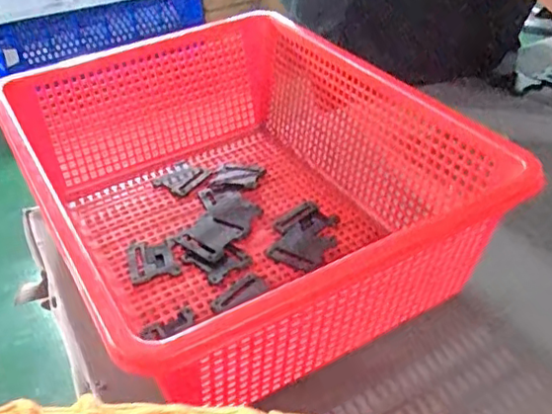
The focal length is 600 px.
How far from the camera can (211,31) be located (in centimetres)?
64.0

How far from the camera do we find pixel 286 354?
38.8cm

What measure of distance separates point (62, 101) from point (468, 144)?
38.1cm

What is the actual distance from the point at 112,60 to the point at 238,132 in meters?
0.173

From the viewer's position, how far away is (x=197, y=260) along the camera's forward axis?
0.522 metres

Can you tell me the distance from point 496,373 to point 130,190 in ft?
1.233

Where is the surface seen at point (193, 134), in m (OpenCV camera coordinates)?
(-0.096, -0.083, 0.691)

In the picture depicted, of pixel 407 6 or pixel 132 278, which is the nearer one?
pixel 132 278

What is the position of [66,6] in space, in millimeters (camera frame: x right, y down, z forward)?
(-739, -707, 2088)

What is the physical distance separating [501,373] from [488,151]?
0.524 feet

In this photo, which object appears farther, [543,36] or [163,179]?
[543,36]

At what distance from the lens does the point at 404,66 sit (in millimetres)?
801

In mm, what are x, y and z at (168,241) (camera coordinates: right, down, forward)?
(-98, 31, 548)

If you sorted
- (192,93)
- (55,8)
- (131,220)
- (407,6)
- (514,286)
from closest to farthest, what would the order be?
(514,286) < (131,220) < (192,93) < (407,6) < (55,8)

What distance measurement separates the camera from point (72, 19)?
2.181 metres

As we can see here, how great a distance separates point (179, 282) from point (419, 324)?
196 mm

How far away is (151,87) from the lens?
62.3 cm

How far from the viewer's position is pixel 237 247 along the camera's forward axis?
529 mm

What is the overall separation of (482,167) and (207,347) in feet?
0.847

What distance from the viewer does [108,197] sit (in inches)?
23.73

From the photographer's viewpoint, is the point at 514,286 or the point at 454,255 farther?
the point at 514,286

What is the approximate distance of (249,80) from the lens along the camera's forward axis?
27.13 inches

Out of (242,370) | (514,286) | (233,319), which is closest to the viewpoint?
(233,319)
